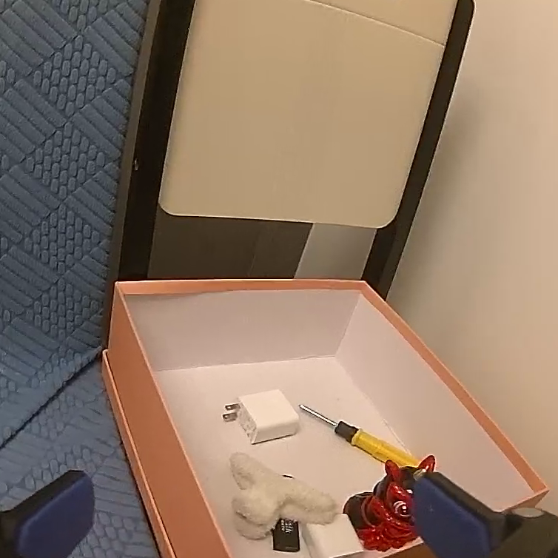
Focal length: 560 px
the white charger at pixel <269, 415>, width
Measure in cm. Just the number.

6.4

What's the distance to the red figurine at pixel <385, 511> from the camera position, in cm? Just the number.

50.0

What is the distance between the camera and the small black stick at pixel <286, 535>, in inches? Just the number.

19.3

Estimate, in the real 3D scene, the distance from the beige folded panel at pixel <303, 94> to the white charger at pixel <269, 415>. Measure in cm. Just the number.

34.5

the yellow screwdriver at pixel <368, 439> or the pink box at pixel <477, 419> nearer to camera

pink box

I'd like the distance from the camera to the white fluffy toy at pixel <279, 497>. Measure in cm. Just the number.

50.1

